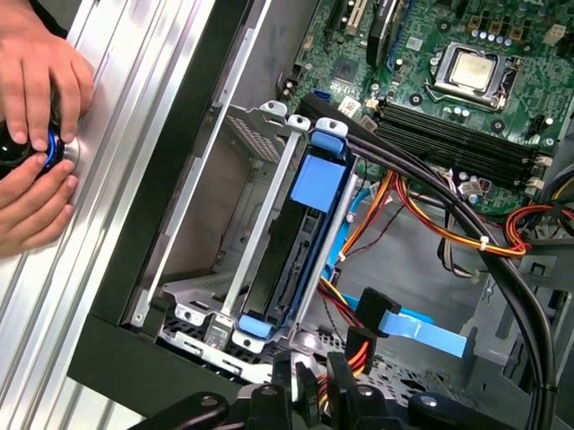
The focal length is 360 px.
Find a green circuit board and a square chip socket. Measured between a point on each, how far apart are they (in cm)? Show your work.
Green circuit board: at (543, 87), depth ≈ 31.3 cm
Square chip socket: at (473, 75), depth ≈ 31.7 cm
Difference in the image plane ≈ 6.2 cm
Depth difference = 31.7 − 31.3 = 0.4 cm
Straight-line distance = √(difference in the image plane² + depth difference²) = √(6.2² + 0.4²) = 6.2 cm
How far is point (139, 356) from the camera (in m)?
0.179
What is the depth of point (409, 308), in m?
0.328
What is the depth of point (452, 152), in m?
0.313
